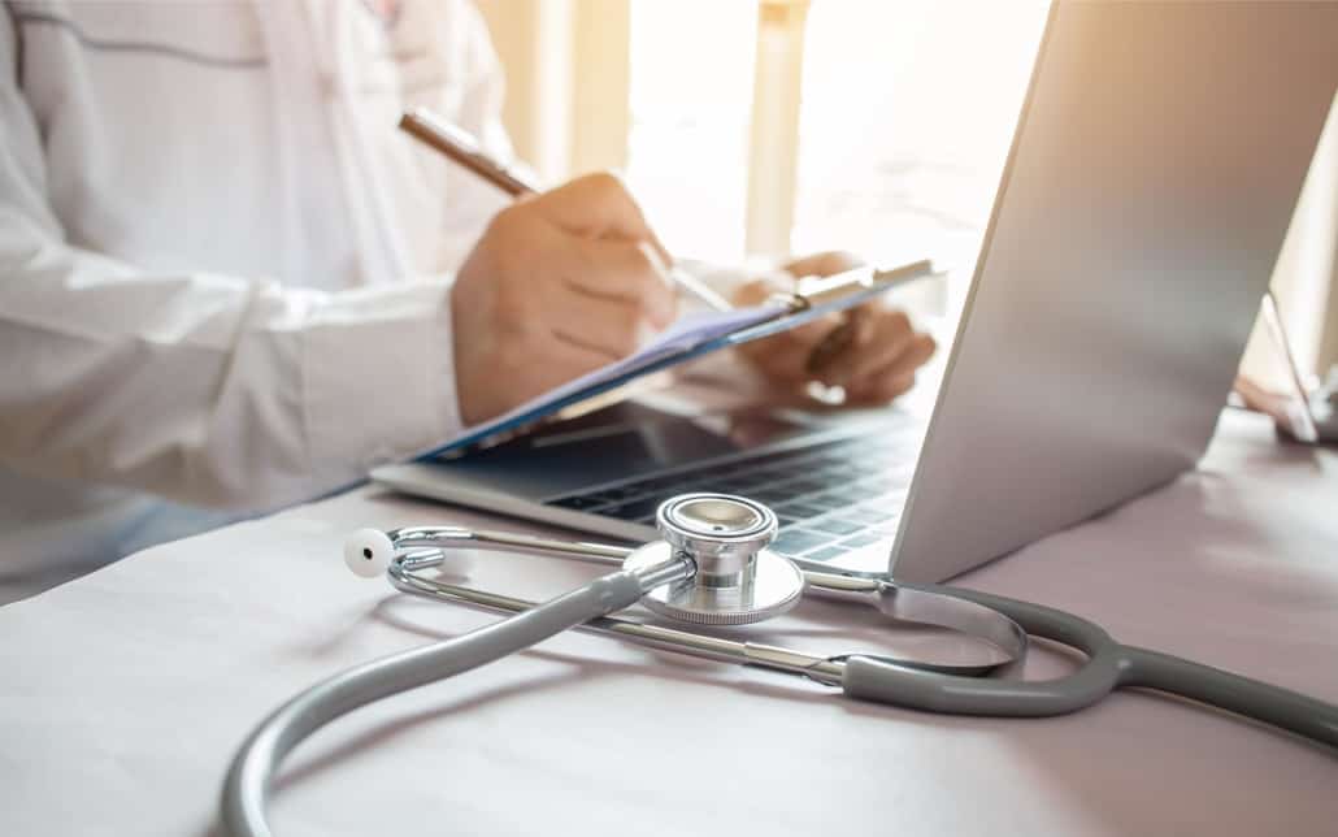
[request] dist the document page at <642, 358> to the clipboard at <686, 351>?
[reply] 2.1 cm
